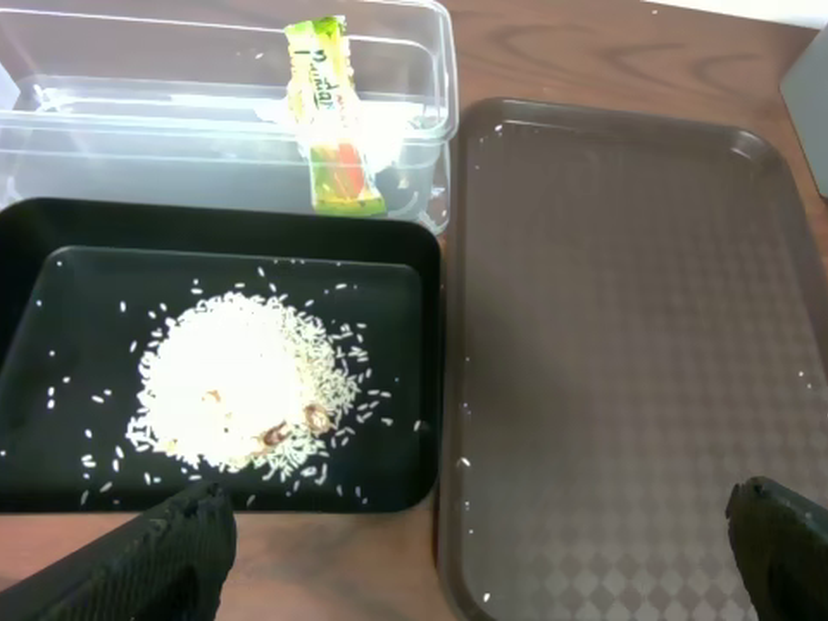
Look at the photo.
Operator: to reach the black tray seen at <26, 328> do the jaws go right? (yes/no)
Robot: no
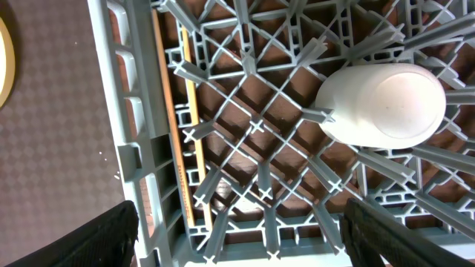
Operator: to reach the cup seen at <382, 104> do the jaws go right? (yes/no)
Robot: yes
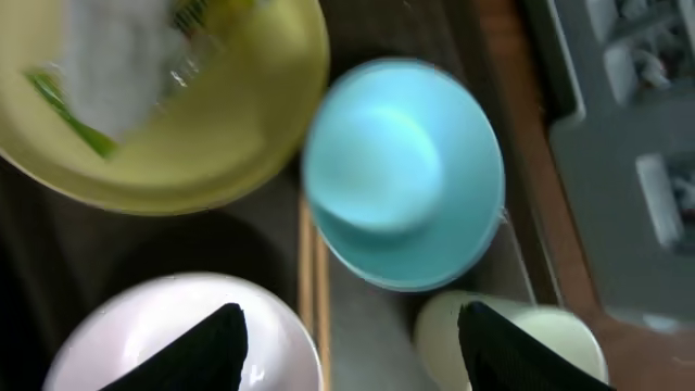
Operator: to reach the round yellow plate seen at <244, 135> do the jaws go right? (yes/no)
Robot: no
